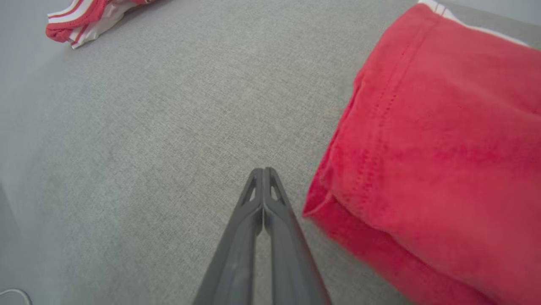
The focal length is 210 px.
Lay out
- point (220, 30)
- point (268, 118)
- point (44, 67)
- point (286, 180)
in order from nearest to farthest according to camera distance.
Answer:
point (286, 180), point (268, 118), point (220, 30), point (44, 67)

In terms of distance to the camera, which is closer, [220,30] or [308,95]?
[308,95]

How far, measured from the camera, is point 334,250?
0.11m

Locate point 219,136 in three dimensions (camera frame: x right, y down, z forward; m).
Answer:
(-0.039, -0.024, 0.155)

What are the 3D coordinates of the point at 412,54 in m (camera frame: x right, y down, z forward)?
(0.071, -0.057, 0.102)

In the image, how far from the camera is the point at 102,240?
15.0cm

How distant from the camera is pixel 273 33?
0.20m

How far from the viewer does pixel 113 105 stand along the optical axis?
201 millimetres

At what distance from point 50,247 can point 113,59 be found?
211mm

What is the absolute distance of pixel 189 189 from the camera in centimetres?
14.4

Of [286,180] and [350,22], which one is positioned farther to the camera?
[350,22]

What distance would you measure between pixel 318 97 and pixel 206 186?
103 mm

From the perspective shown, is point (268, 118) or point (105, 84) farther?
point (105, 84)

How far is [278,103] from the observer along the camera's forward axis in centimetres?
15.7

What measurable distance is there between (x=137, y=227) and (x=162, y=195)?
29mm

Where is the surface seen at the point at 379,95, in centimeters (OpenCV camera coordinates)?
(5.1, -3.4, 9.7)

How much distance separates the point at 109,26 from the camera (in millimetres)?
286

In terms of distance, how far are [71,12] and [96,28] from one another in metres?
0.03

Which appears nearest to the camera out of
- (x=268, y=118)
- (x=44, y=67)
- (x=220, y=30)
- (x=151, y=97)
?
(x=268, y=118)

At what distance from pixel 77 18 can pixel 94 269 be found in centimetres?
31.5

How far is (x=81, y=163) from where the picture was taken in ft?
0.60

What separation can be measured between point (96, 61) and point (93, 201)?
19.4 centimetres

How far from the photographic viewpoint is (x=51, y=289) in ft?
0.49
